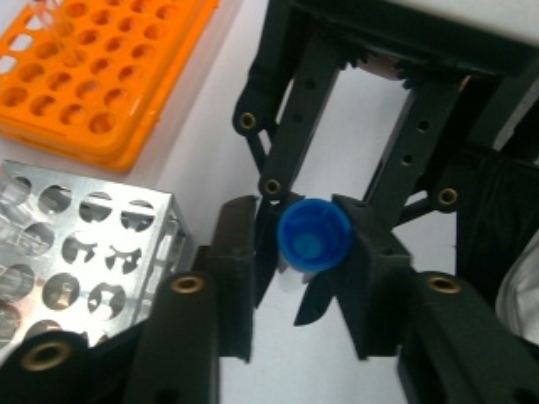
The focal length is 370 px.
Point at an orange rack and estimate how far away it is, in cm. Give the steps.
Location: (76, 108)
Edge pixels: (16, 20), (165, 97)
Size in pixels = √((165 − 16)² + (97 − 20)²) = 168 px
Real size ≈ 12.6 cm
Depth = focal length × real size ÷ size in pixels = 370 × 12.6 ÷ 168 = 27.8 cm
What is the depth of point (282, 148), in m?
0.124
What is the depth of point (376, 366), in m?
0.246
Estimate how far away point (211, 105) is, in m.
0.318
